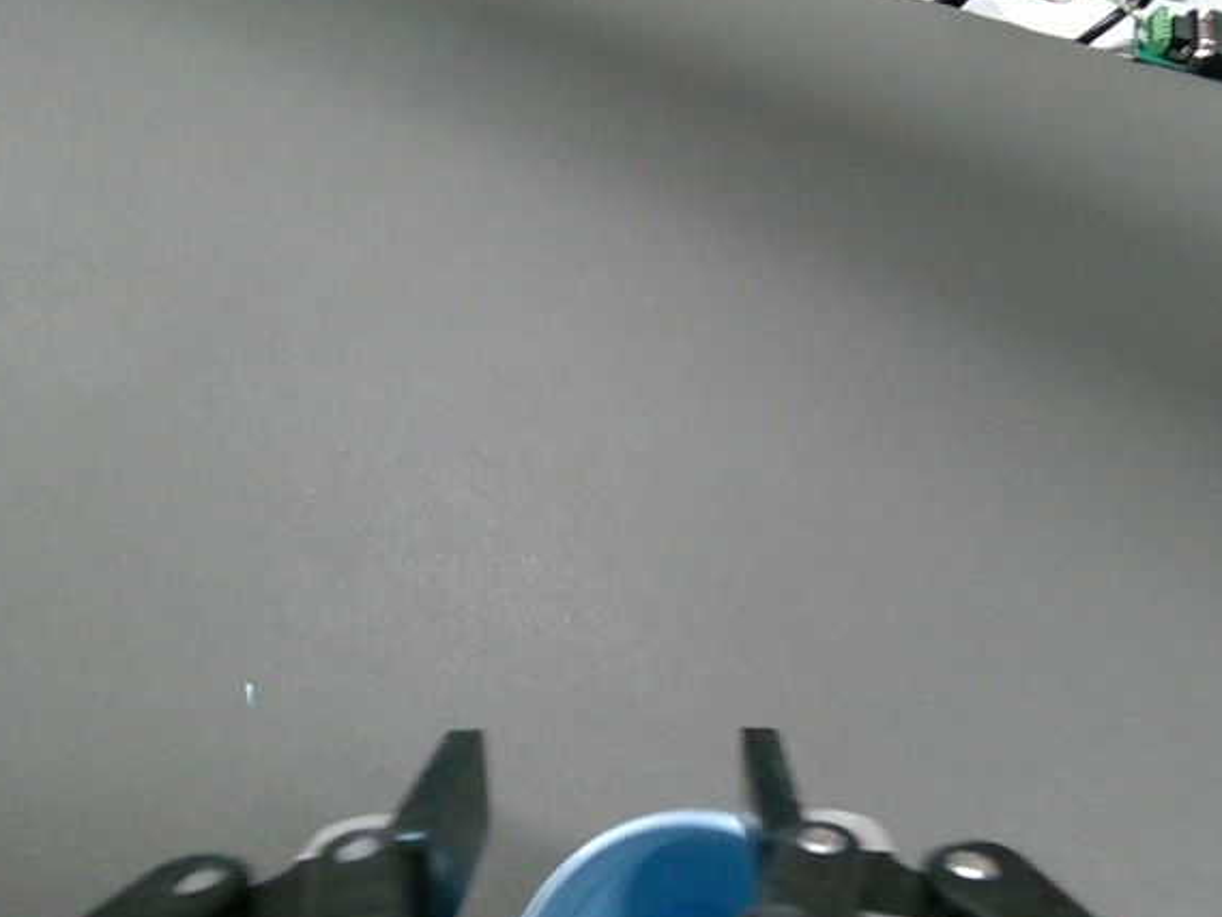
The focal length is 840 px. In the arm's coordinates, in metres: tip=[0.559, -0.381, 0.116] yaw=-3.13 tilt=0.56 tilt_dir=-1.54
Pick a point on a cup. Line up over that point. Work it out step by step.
Cup: pixel (638, 915)
Where the gripper would land: (618, 815)
Error right in the picture ≈ 0.003 m
Error up in the picture ≈ -0.018 m
Picture right, in the arm's axes = (cos(yaw), sin(yaw)) = (cos(-3.13), sin(-3.13)) = (-1.000, -0.012)
Picture up, in the arm's axes = (-sin(yaw), cos(yaw)) = (0.012, -1.000)
Move = error right × picture right + error up × picture up = 0.003 × (-1.000, -0.012) + (-0.018) × (0.012, -1.000) = (-0.003, 0.018) m
Target = tip + move = (0.559, -0.381) + (-0.003, 0.018) = (0.556, -0.363) m
Length of the move = √((-0.003)² + 0.018²) = 0.018 m
Lined up to begin with (within 0.02 m)? 0.018 < 0.02, so yes
